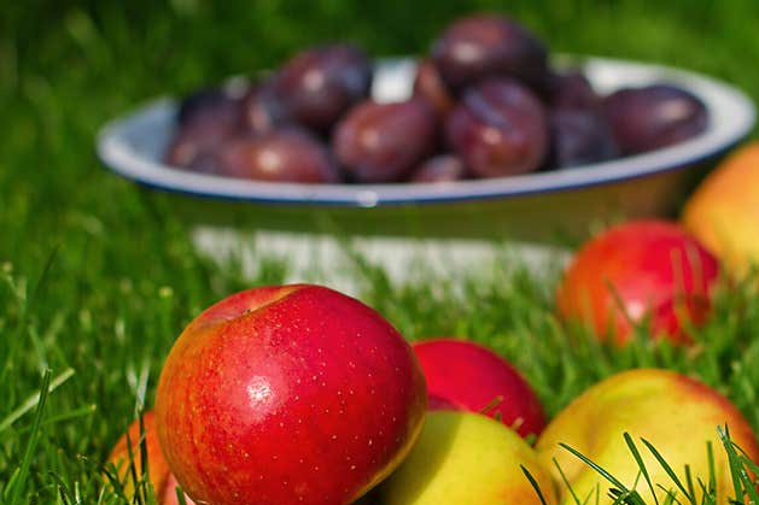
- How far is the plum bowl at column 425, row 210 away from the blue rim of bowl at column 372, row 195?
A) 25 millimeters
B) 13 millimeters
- A) 25 millimeters
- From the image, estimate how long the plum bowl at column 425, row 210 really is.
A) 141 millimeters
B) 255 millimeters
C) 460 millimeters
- B) 255 millimeters
